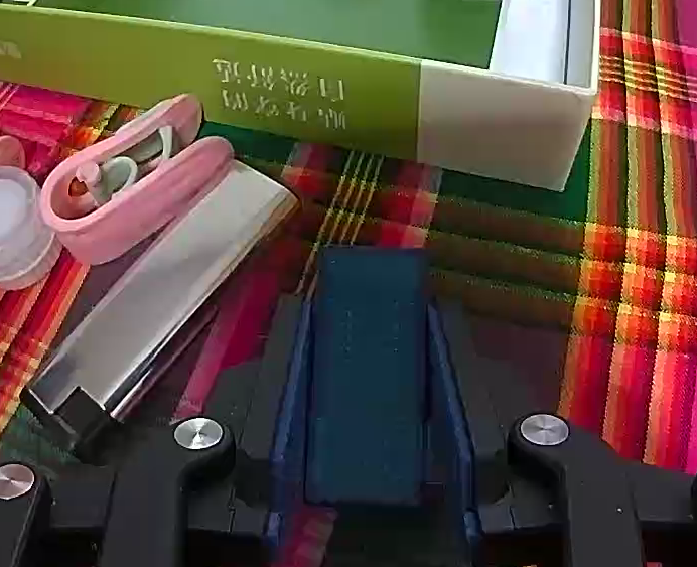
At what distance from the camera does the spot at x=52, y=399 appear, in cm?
Roughly 11.8 centimetres.
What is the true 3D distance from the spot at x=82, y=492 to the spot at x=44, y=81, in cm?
Somewhere around 13.8 centimetres.
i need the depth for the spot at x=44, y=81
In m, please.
Maybe 0.167 metres.
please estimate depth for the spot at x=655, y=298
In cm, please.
That's 13.0 centimetres.
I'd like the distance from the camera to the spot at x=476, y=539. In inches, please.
That's 2.8 inches.
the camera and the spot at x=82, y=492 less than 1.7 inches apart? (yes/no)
No.
